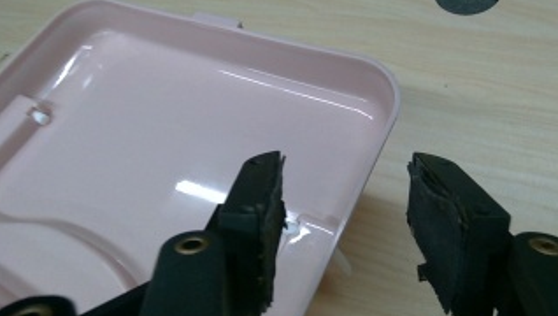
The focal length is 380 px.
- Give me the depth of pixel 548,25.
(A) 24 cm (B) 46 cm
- A
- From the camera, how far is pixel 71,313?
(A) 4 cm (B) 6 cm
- B
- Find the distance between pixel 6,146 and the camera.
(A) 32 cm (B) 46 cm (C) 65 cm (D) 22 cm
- D
